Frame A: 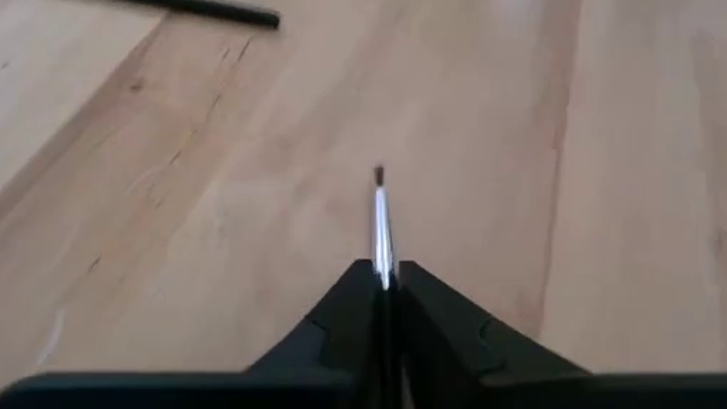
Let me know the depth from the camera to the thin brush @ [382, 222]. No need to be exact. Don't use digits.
twelve centimetres
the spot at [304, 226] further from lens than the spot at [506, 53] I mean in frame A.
no
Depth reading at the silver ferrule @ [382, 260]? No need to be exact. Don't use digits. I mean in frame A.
eleven centimetres
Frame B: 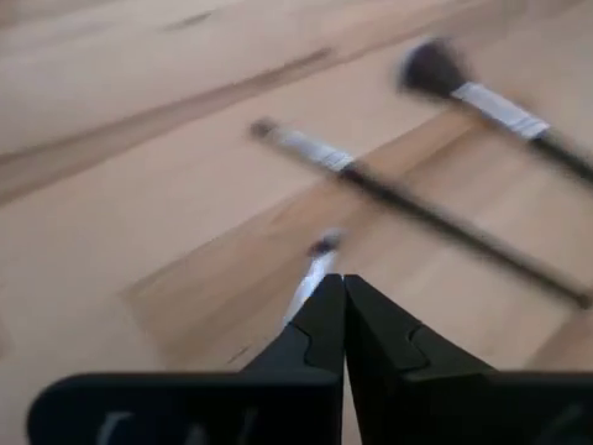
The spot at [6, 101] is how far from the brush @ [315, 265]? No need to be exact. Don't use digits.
twelve centimetres
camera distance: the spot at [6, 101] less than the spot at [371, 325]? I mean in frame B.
no
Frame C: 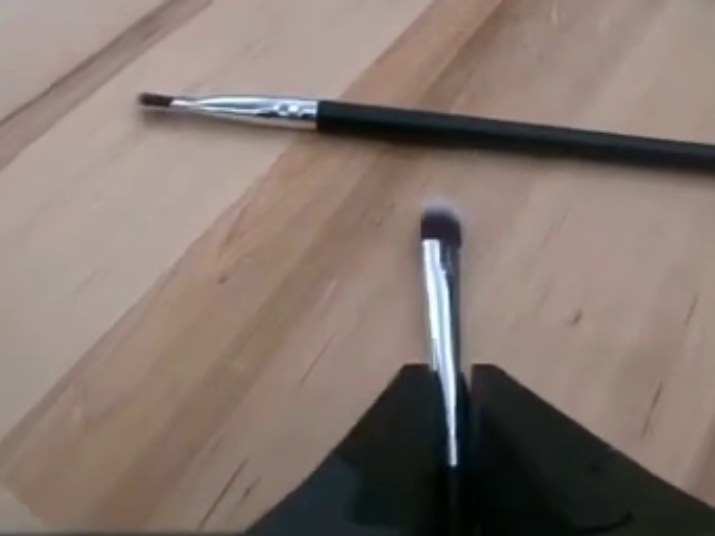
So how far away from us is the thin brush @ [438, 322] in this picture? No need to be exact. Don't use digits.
eleven centimetres
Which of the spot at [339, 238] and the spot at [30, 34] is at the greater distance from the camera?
the spot at [30, 34]
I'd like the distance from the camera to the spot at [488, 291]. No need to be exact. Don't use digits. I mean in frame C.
eleven centimetres
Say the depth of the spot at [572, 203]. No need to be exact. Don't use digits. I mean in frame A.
thirteen centimetres
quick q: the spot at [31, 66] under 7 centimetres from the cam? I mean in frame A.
no
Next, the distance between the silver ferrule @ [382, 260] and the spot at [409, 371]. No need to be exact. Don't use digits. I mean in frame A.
three centimetres
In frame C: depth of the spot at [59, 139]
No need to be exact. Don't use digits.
thirteen centimetres
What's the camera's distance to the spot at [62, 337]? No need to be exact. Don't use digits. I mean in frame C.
eleven centimetres
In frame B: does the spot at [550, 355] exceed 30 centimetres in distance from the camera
no
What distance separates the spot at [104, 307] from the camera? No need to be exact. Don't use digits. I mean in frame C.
eleven centimetres
